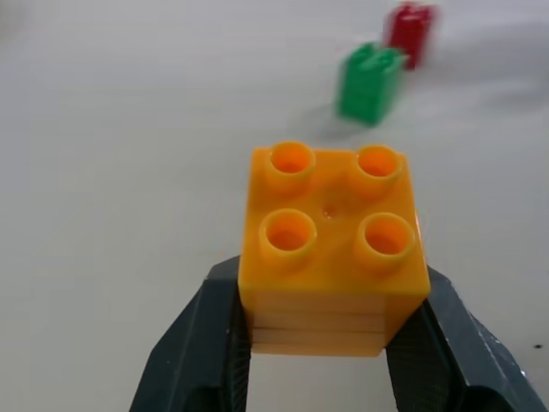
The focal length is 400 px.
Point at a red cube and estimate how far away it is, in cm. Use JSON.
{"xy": [410, 22], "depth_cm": 29.4}
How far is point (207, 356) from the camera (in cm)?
6.2
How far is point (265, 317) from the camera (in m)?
0.078
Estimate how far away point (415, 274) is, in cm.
7.1
